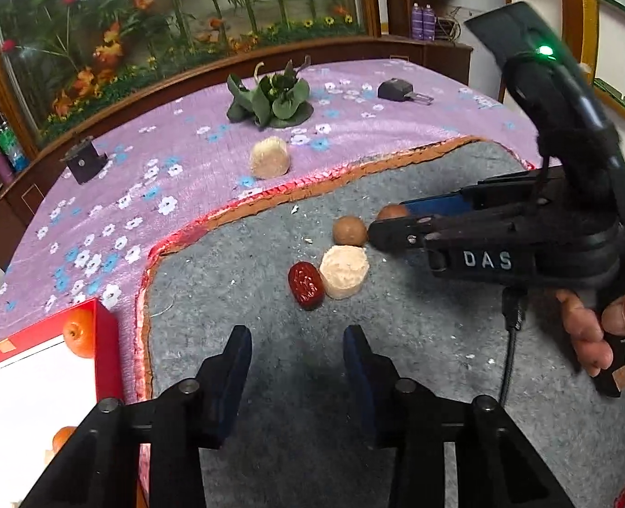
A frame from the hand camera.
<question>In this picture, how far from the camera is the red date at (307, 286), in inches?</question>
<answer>The red date at (307, 286) sits about 6.2 inches away.</answer>
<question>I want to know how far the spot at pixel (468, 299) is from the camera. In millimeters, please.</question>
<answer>Approximately 154 millimeters.</answer>
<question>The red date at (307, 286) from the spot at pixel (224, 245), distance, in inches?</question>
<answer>They're about 3.0 inches apart.</answer>
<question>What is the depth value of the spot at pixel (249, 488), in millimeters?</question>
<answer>Approximately 96 millimeters.</answer>
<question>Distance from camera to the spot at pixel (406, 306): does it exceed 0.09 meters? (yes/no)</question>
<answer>Yes.</answer>
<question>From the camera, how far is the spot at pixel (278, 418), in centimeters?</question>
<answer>I'd estimate 12.1 centimeters.</answer>
